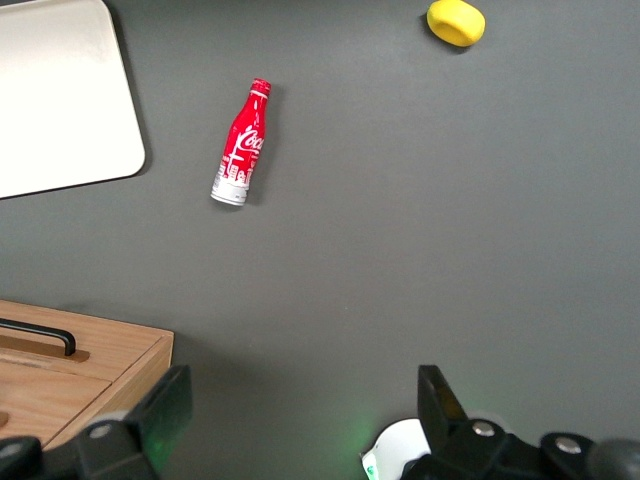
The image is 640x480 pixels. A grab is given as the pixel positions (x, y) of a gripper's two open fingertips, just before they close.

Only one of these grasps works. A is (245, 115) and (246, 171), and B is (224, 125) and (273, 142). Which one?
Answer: B

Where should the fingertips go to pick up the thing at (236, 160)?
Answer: [[224, 135], [268, 150]]

